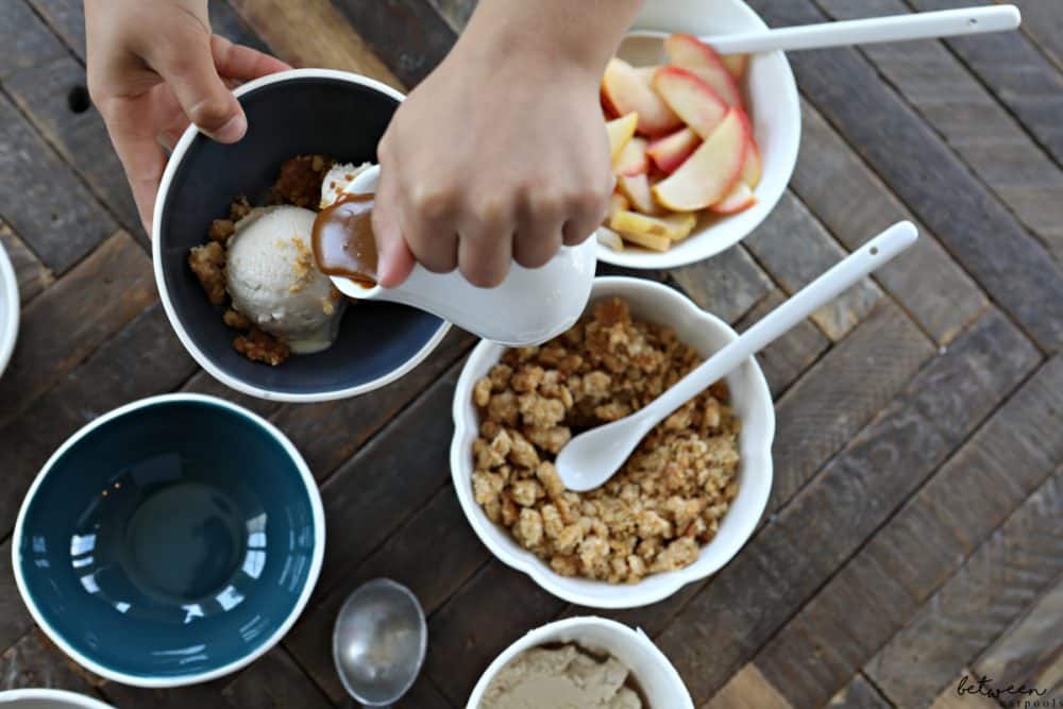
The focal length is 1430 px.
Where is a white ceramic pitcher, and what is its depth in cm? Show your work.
Pixel: (500, 304)
Opposite edges: (334, 276), (585, 306)
Size in pixels = sqrt((585 - 334)**2 + (306 - 276)**2) = 253 px
Real size ~ 8.6 cm
Distance from the camera = focal length * real size / size in pixels = 1430 * 8.6 / 253 = 48.6 cm
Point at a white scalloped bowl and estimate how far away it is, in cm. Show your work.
Pixel: (751, 452)
Opposite edges: (489, 547), (757, 369)
Size in pixels = sqrt((757 - 489)**2 + (547 - 369)**2) = 322 px
Real size ~ 14.1 cm
Distance from the camera = focal length * real size / size in pixels = 1430 * 14.1 / 322 = 62.6 cm
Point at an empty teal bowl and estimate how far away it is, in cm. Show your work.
Pixel: (169, 541)
Opposite edges: (27, 603), (311, 479)
Size in pixels = sqrt((311 - 27)**2 + (603 - 479)**2) = 310 px
Real size ~ 13.9 cm
Distance from the camera = focal length * real size / size in pixels = 1430 * 13.9 / 310 = 64.1 cm
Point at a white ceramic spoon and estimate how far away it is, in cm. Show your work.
Pixel: (633, 428)
Opposite edges: (562, 479), (910, 224)
Size in pixels = sqrt((910 - 562)**2 + (479 - 224)**2) = 431 px
Real size ~ 18.6 cm
Distance from the camera = focal length * real size / size in pixels = 1430 * 18.6 / 431 = 61.7 cm
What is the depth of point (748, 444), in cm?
63.4
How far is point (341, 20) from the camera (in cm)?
68.3
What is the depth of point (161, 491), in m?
0.660
